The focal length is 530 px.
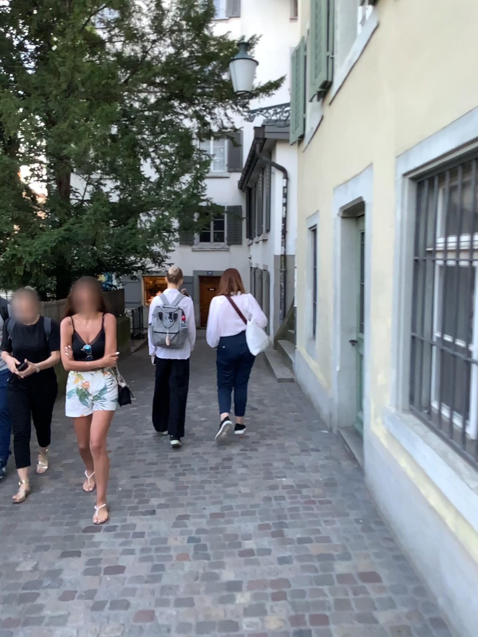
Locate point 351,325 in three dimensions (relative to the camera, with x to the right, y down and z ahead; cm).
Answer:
(106, 14, 494)

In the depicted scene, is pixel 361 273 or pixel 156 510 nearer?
pixel 156 510

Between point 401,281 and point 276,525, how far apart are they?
65.5 inches

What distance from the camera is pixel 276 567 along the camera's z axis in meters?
2.75

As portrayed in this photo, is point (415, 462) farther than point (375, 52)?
No

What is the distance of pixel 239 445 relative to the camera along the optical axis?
16.0ft

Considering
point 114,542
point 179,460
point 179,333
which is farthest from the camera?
point 179,333

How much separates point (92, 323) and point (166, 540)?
145 centimetres

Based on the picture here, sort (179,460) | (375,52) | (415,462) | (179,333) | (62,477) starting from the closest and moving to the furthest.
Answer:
(415,462) → (375,52) → (62,477) → (179,460) → (179,333)

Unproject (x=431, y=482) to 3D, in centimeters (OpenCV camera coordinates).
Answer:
(91, 81, 250)

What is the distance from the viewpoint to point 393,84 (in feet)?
9.98

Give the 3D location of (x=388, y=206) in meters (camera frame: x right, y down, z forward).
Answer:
(0.88, -0.62, 3.10)

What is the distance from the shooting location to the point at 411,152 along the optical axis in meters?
2.76

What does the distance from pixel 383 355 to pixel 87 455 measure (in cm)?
205

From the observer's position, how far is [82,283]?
363 centimetres

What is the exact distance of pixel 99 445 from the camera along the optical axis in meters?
3.55

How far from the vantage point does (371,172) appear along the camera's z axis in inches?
139

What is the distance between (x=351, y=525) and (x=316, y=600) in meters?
0.81

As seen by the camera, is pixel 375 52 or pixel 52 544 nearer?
pixel 52 544

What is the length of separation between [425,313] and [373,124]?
1332 millimetres

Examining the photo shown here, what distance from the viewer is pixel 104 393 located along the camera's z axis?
356 cm

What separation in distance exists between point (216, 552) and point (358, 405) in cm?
243

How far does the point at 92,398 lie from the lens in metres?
3.54
